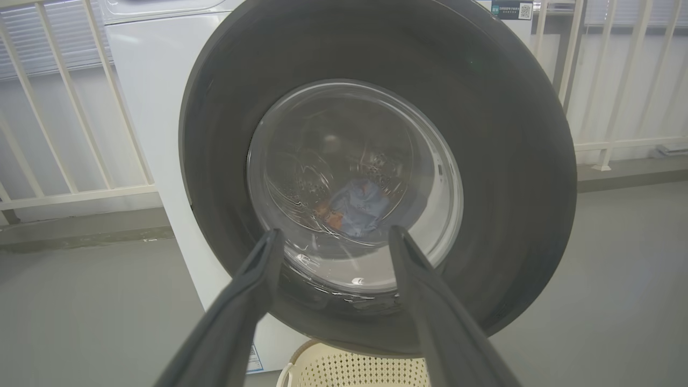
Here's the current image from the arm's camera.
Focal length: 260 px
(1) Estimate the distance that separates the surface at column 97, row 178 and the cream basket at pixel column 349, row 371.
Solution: 115.1 centimetres.
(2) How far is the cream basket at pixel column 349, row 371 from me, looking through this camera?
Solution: 53.9 centimetres.
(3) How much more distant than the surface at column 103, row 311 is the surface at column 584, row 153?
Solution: 57.0 centimetres.
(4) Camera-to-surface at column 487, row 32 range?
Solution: 19.9 centimetres.
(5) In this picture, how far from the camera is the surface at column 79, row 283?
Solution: 84.8 centimetres.
